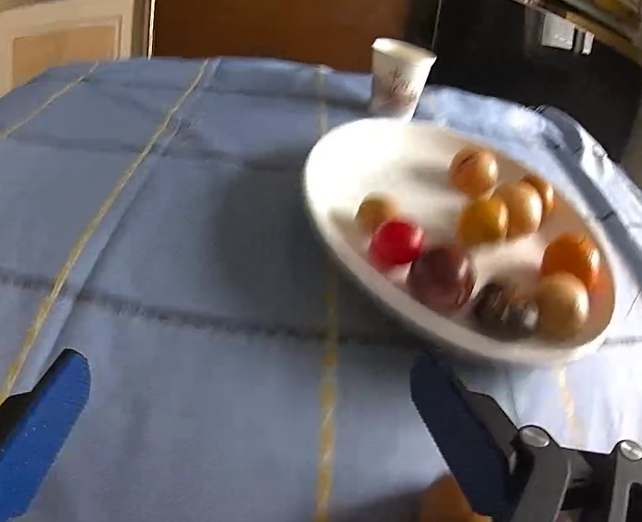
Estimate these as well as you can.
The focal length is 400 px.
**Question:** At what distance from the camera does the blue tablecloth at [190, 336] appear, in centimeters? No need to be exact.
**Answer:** 19 cm

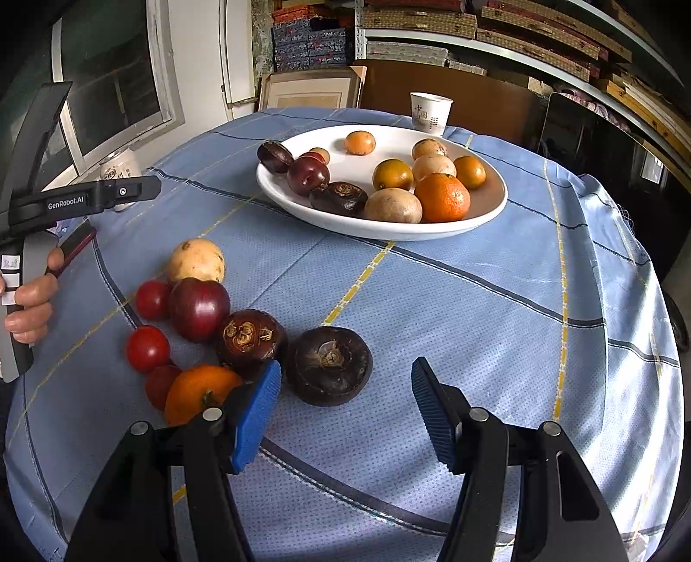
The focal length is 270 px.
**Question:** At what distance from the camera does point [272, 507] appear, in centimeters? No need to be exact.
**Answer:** 9 cm

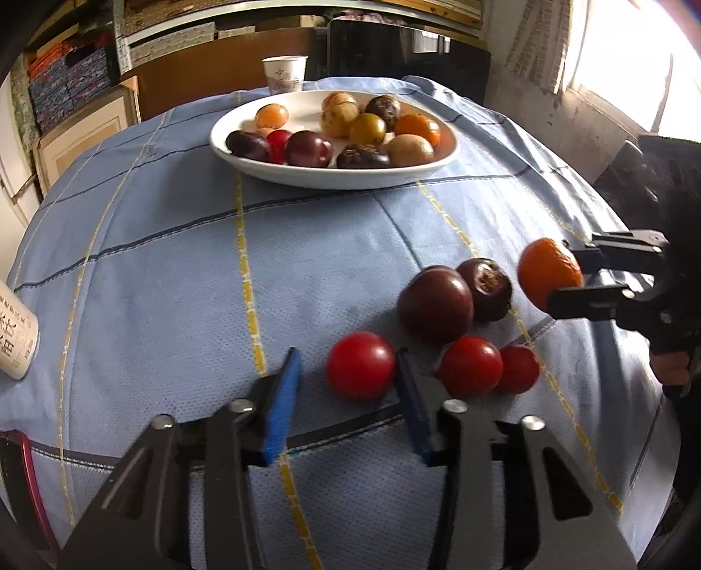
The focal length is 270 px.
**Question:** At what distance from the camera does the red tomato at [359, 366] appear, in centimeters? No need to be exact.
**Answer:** 10 cm

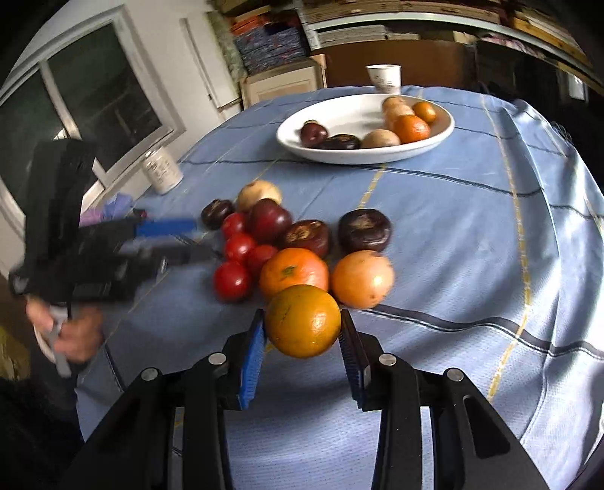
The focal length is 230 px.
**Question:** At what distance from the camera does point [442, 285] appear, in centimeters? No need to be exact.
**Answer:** 14 cm

